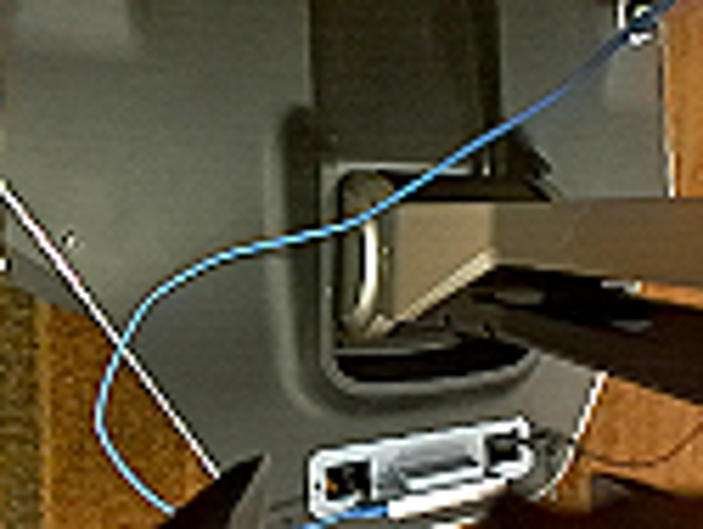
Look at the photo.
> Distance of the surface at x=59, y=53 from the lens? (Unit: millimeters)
It's 355 mm away.
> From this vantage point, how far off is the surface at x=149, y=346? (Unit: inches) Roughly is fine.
Depth: 15 in.
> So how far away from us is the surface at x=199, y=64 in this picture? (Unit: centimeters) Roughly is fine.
The surface at x=199, y=64 sits about 39 cm away.
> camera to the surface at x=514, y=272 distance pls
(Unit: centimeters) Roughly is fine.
I'd say 28 cm.
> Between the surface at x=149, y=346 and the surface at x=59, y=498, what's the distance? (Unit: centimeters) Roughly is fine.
Around 42 cm.
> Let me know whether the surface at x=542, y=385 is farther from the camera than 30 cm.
Yes.
